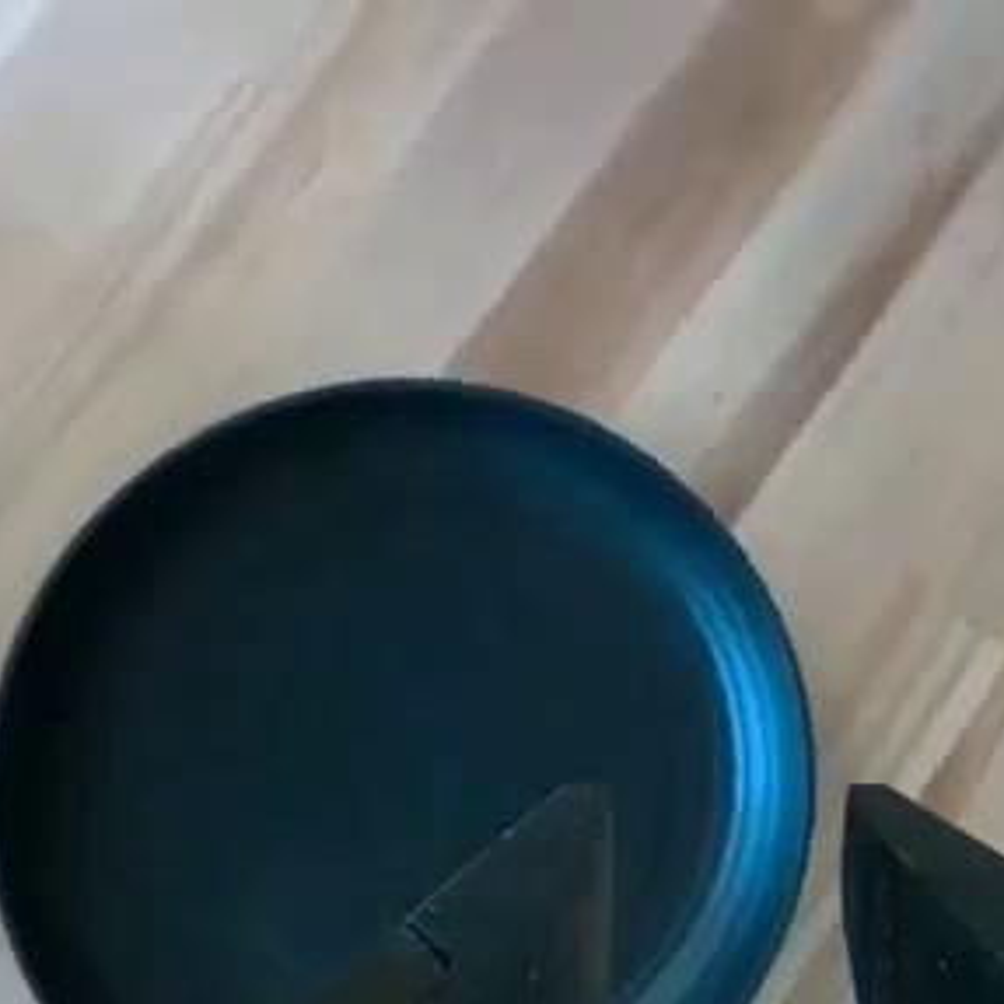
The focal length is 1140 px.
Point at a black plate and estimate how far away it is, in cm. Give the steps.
Pixel: (407, 613)
Opposite edges: (9, 670), (808, 811)
Span in pixels = √((808 - 9)² + (811 - 670)²) = 811 px
Real span ≈ 19.6 cm
Distance = focal length · real span / span in pixels = 1140 · 19.6 / 811 = 27.6 cm
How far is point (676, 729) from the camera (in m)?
0.305
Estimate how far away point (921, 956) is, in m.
0.083
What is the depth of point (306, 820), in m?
0.290
